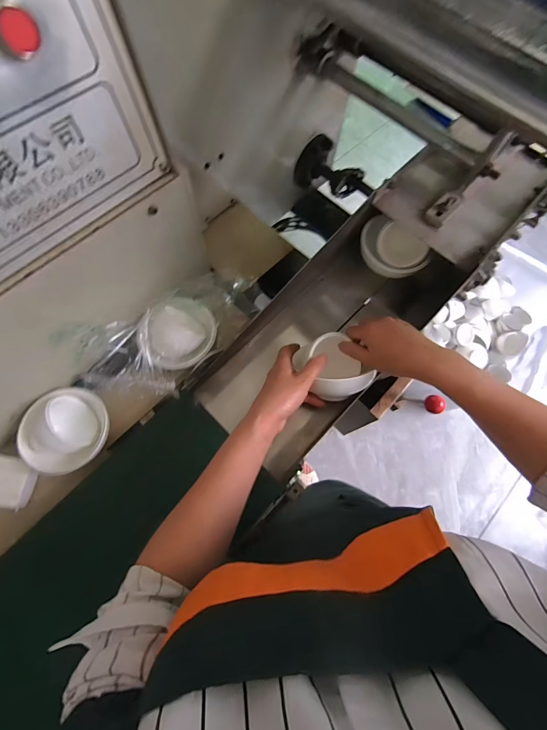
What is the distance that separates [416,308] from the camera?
0.603 m

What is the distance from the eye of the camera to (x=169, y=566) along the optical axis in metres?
0.314

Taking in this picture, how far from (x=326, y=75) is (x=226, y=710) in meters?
0.722

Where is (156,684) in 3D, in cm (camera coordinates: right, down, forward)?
(-6.5, 17.8, 19.4)

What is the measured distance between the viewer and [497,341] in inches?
45.14

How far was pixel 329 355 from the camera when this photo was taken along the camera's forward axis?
0.492m

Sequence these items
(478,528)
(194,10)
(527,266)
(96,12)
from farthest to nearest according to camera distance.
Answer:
(478,528)
(527,266)
(194,10)
(96,12)

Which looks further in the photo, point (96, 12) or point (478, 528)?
point (478, 528)

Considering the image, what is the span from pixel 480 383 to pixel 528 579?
188mm

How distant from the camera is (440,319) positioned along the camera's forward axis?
3.719 feet

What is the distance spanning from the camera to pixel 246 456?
14.31 inches

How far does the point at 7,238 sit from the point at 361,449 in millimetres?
1243

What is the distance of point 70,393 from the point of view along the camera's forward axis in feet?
1.552

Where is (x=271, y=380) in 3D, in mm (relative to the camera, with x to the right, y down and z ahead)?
(-2, 18, 410)

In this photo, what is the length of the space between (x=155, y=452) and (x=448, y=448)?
1.216m

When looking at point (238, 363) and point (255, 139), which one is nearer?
point (238, 363)

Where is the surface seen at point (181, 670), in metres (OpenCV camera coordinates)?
(-0.052, 0.174, 0.198)

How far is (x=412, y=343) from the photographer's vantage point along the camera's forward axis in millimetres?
379

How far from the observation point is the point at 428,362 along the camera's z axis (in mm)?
369

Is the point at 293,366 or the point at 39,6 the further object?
the point at 293,366

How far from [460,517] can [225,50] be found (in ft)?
4.928

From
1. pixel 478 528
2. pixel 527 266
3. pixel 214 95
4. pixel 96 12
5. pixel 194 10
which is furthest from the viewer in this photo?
pixel 478 528

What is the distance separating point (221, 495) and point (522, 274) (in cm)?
129.6
